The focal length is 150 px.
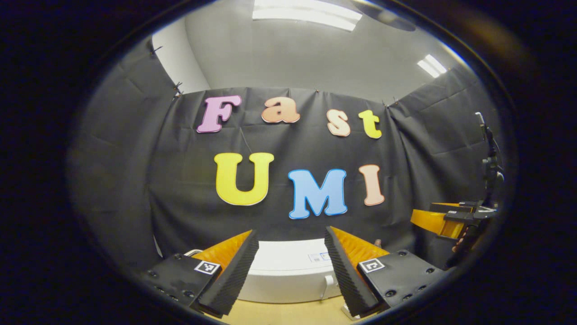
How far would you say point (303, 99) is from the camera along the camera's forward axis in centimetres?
97.7

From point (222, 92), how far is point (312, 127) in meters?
0.780

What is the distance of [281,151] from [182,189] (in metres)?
0.658

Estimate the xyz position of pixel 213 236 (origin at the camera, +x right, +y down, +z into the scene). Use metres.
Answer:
(-0.415, 0.441, 0.626)

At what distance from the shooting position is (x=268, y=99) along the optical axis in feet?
3.109

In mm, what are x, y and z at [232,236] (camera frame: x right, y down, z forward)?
(-305, 433, 651)

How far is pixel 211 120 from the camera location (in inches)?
32.76

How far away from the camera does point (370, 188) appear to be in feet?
2.773

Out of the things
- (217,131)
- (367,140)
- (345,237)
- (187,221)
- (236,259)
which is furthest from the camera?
(367,140)

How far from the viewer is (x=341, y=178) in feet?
2.800

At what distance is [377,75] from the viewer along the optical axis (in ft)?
4.811

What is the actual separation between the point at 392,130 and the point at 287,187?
1.037m

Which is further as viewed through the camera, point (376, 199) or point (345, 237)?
point (376, 199)

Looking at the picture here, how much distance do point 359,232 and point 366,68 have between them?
231.1 cm

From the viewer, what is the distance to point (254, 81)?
1.872m

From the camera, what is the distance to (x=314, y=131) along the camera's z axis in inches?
35.97

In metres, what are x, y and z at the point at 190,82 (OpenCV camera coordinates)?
(-1.334, -1.283, 1.296)

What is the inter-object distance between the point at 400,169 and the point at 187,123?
1622 mm

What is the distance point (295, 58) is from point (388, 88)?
1.608 metres

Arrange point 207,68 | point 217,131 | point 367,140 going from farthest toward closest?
point 207,68 > point 367,140 > point 217,131

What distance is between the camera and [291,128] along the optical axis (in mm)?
894

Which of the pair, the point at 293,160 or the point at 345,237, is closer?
the point at 345,237

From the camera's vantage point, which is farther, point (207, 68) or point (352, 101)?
point (207, 68)
